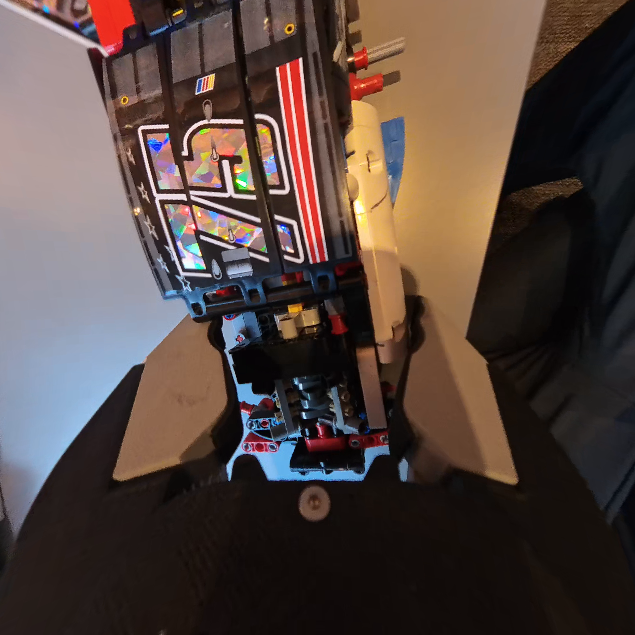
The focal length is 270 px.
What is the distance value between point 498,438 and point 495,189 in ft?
0.400

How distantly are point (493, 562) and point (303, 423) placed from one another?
0.100 m

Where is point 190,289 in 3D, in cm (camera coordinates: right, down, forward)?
(-4.5, -1.0, 9.4)

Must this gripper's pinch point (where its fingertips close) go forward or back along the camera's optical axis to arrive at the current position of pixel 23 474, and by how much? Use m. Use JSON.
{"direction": "forward", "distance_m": 0.088}

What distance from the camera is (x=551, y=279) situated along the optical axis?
27.3 cm

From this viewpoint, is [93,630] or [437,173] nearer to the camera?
[93,630]

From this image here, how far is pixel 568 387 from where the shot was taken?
10.64 inches

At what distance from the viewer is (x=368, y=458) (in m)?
0.172

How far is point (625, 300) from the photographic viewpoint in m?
0.210

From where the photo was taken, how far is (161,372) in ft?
0.271

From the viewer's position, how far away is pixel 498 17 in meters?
0.116

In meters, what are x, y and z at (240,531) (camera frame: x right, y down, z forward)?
(-0.013, 0.037, 0.046)

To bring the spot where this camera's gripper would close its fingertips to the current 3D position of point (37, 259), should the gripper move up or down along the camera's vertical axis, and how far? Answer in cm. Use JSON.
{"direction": "up", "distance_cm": 2.5}

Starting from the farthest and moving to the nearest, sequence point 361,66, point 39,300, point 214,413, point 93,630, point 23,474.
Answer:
point 23,474 → point 39,300 → point 361,66 → point 214,413 → point 93,630

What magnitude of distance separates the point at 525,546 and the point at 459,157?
14.9cm

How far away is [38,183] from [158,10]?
6.33 inches

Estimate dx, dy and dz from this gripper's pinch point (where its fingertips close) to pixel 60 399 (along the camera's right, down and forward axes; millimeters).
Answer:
(-205, 80, 60)

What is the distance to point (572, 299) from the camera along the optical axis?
0.875 ft

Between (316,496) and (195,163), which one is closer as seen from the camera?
(316,496)

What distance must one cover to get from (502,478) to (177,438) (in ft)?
0.244

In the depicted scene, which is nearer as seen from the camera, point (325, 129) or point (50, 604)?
point (50, 604)

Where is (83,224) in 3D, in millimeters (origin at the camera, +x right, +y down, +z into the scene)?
(-152, -60, 173)

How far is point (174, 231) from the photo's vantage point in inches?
3.52

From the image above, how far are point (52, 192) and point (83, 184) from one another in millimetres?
25

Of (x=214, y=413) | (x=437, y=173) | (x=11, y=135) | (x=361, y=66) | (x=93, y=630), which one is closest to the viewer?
(x=93, y=630)

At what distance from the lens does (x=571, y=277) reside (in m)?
0.261

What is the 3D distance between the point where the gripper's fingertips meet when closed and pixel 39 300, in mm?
205
